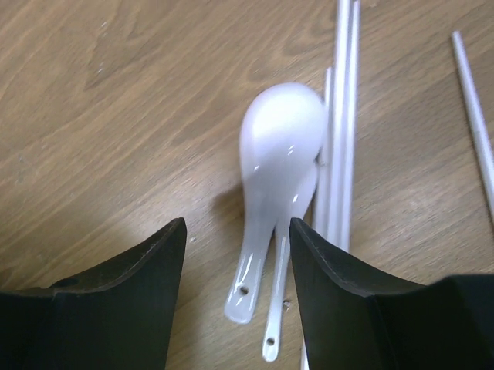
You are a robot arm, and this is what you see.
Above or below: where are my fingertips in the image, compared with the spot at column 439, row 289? Above.
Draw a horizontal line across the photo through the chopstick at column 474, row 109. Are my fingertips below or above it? Below.
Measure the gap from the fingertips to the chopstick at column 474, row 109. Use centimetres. 13.1 cm.
